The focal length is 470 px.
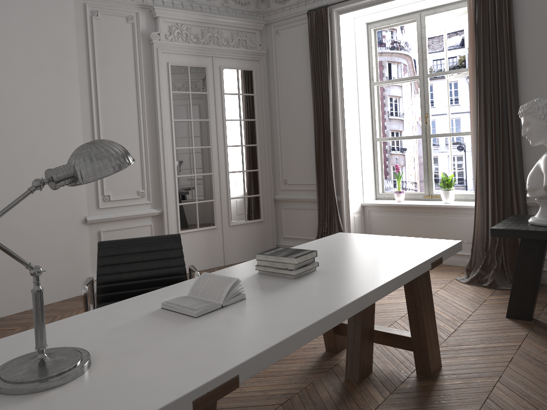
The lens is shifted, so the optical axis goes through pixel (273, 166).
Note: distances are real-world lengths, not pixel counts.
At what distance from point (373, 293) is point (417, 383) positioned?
1.03 meters

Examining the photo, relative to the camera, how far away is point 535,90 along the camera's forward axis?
4.44 meters

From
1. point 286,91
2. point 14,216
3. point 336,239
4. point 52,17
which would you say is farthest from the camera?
point 286,91

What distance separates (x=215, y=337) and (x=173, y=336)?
0.15 metres

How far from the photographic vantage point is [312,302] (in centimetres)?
194

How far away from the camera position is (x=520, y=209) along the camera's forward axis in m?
4.45

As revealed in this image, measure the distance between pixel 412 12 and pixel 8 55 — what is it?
4.52m

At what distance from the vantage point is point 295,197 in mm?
6199

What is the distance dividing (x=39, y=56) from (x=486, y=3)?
14.5 ft

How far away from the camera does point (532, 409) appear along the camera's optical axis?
2.39 meters

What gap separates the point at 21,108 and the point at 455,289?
14.7 feet

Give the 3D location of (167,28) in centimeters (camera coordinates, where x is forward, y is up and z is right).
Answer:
(554, 162, -125)

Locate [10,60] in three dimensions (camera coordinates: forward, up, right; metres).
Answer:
(4.49, 1.01, -2.50)

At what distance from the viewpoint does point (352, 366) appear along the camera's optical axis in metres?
2.80

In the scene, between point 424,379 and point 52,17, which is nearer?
point 424,379

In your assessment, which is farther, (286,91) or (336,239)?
(286,91)

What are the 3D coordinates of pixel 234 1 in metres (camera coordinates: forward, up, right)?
(6.13, 2.15, -0.50)

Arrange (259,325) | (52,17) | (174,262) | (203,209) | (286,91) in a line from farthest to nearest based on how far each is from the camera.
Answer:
1. (286,91)
2. (203,209)
3. (52,17)
4. (174,262)
5. (259,325)

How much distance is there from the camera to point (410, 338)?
2.85m

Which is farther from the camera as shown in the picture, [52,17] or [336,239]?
[52,17]

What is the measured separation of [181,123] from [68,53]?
143 centimetres

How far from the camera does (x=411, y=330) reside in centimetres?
278

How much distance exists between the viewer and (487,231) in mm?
4597
